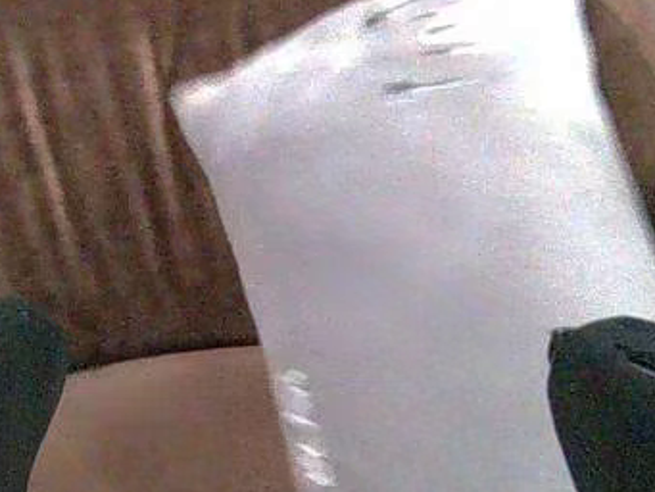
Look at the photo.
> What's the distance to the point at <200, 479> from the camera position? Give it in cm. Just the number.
56.8
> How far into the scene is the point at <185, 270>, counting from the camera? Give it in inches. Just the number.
26.0
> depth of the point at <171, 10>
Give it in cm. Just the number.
61.7
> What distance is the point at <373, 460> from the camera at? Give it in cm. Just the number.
43.0
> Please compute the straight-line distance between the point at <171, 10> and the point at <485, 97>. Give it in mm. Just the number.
295
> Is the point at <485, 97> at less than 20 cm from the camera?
No.
